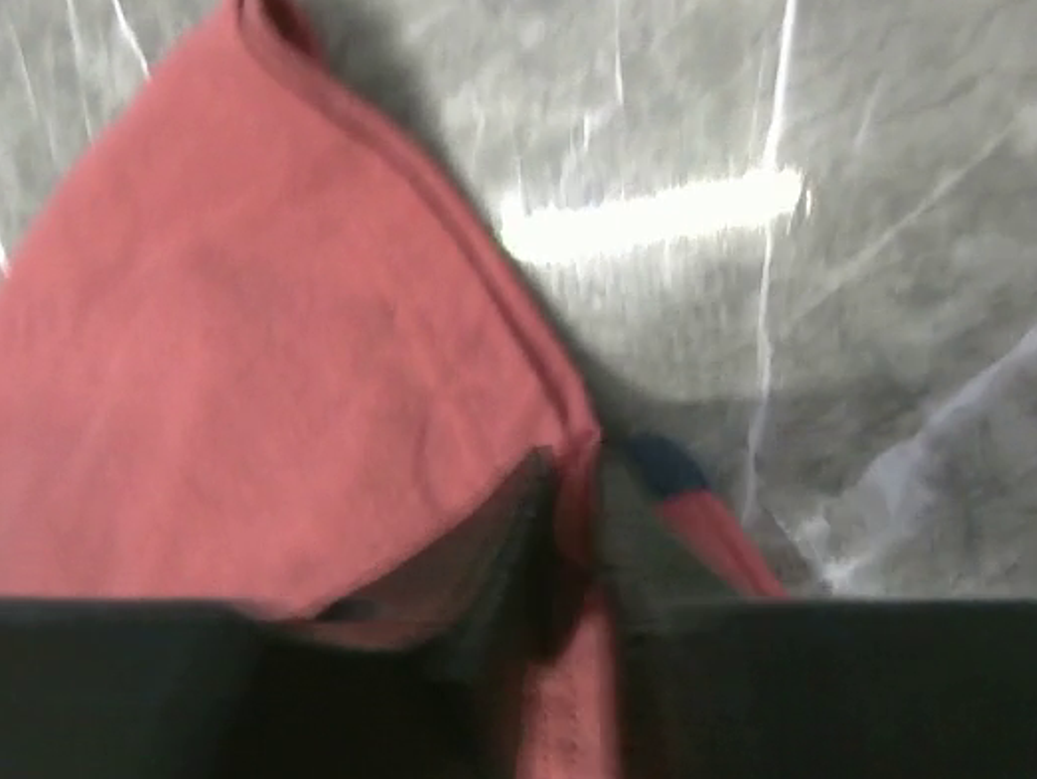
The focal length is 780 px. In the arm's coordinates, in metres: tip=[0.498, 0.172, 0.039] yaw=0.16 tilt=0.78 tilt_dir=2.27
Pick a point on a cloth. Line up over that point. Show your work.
Cloth: pixel (259, 358)
Where the gripper would land: (572, 466)
Gap right in the image ≈ -0.093 m
Gap up in the image ≈ 0.010 m
Image right, in the arm's axes = (cos(yaw), sin(yaw)) = (cos(0.16), sin(0.16)) = (0.987, 0.159)
Image up, in the arm's axes = (-sin(yaw), cos(yaw)) = (-0.159, 0.987)
Move = gap right × image right + gap up × image up = -0.093 × (0.987, 0.159) + 0.010 × (-0.159, 0.987) = (-0.093, -0.005) m
New position = tip + move = (0.498, 0.172) + (-0.093, -0.005) = (0.405, 0.167) m
Length of the move = √((-0.093)² + (-0.005)²) = 0.093 m
Already lined up (within 0.02 m)? 0.093 ≥ 0.02, so no
